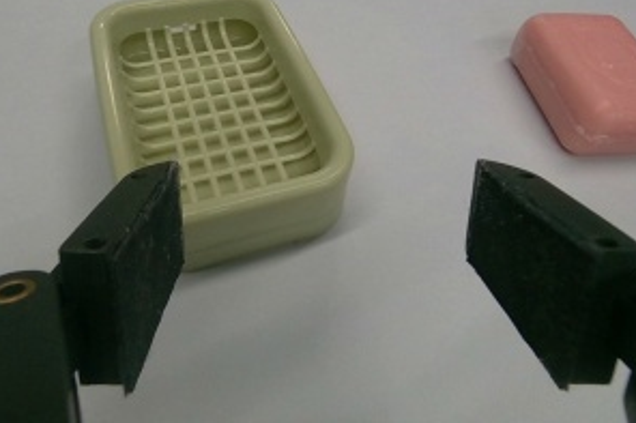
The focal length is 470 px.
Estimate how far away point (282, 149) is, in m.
0.186
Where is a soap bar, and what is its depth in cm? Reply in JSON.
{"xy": [602, 80], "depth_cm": 20.7}
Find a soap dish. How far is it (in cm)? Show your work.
Pixel: (220, 119)
Edges: (110, 149), (323, 89)
Size in pixels = sqrt((323 - 110)^2 + (149 - 89)^2) = 221 px
Physical size ≈ 8.2 cm
Depth = focal length * physical size / size in pixels = 470 * 8.2 / 221 = 17.4 cm
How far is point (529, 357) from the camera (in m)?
0.158
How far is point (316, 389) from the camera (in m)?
0.147
